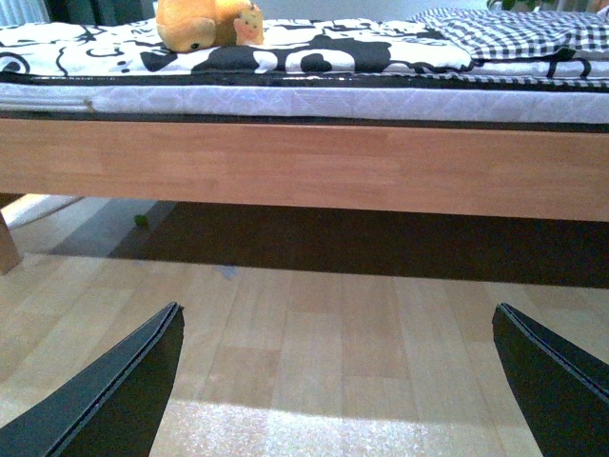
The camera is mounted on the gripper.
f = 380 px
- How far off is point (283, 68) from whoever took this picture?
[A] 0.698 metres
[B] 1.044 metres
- A
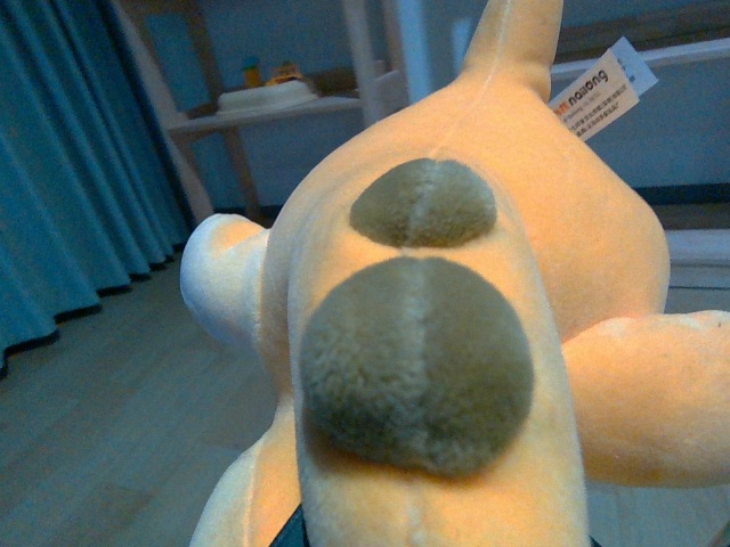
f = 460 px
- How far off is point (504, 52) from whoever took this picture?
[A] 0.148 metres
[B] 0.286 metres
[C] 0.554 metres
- A
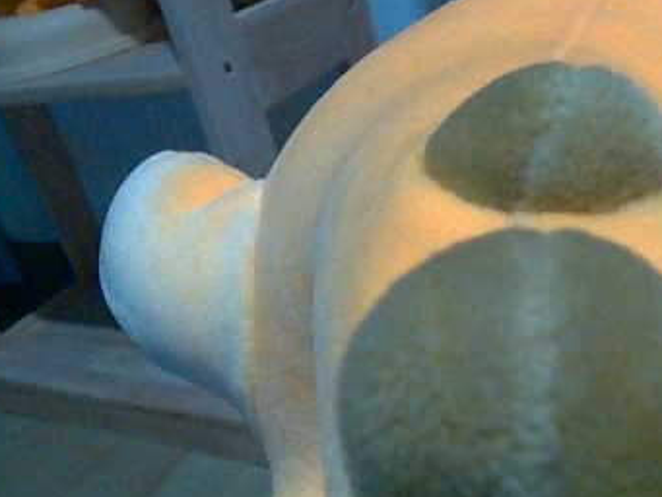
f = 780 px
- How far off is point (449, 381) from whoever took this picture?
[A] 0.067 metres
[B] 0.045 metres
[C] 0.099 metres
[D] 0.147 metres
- A
